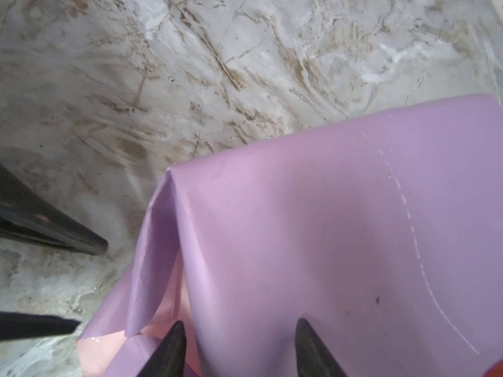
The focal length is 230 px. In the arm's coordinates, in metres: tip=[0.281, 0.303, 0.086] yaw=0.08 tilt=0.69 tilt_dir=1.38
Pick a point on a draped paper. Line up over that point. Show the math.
Draped paper: at (342, 229)
Going straight down, the gripper lands at: (238, 332)
Error right in the image ≈ 0.045 m
Error up in the image ≈ 0.040 m
Image right, in the arm's axes = (cos(yaw), sin(yaw)) = (cos(0.08), sin(0.08)) = (0.997, 0.080)
Image up, in the arm's axes = (-sin(yaw), cos(yaw)) = (-0.080, 0.997)
Move = error right × image right + error up × image up = 0.045 × (0.997, 0.080) + 0.040 × (-0.080, 0.997) = (0.042, 0.043) m
New position = tip + move = (0.281, 0.303) + (0.042, 0.043) = (0.323, 0.346) m
Distance to move = √(0.042² + 0.043²) = 0.060 m
Lined up to begin with (within 0.02 m)? 0.060 ≥ 0.02, so no
